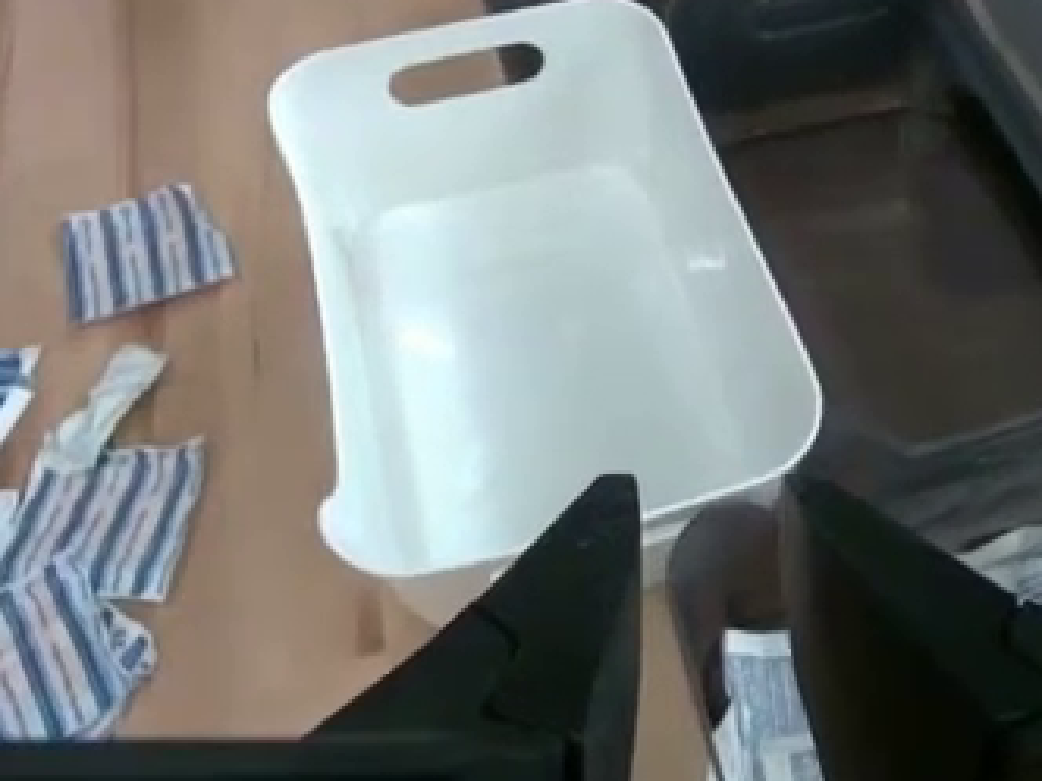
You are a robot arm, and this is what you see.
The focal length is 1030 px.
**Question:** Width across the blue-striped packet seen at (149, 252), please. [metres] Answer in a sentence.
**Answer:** Edge to edge, the blue-striped packet seen at (149, 252) spans 0.062 m.

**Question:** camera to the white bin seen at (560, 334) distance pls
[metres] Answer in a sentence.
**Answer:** The range from the camera to the white bin seen at (560, 334) is 0.387 m.

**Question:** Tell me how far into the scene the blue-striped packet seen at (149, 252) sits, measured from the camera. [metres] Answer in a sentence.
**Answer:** Seen from the camera, the blue-striped packet seen at (149, 252) lies at a depth of 0.409 m.

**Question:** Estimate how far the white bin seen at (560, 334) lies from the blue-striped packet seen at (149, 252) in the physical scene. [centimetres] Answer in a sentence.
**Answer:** Going straight from the blue-striped packet seen at (149, 252) to the white bin seen at (560, 334) covers 17.2 cm.

